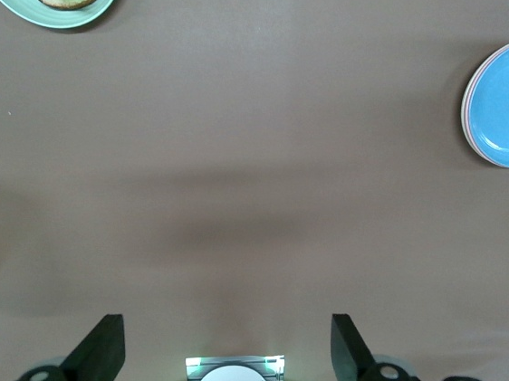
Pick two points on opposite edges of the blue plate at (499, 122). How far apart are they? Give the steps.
Actual span: about 18.3 cm
Edge pixels: (499, 50), (499, 166)
Span in the image = 166 - 50 = 116 px
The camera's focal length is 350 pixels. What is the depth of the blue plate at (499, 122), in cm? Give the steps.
Distance from the camera = focal length * actual span / span in the image = 350 * 18.3 / 116 = 55.2 cm
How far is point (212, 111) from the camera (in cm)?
55.3
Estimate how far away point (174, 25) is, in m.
0.515
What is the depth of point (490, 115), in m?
0.567
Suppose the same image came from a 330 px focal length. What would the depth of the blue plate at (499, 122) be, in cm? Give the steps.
Distance from the camera = focal length * actual span / span in the image = 330 * 18.3 / 116 = 52.1 cm
